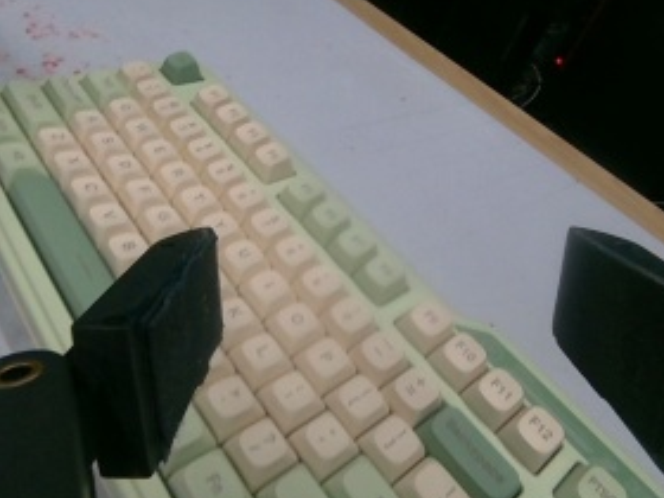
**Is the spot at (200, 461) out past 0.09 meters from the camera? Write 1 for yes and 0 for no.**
1

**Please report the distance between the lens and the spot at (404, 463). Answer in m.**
0.167

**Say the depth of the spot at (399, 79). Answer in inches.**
18.0

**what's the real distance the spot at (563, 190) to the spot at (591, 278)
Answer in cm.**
33.4

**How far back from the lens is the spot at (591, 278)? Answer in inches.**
3.5

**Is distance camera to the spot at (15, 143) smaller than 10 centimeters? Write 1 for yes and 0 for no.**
0

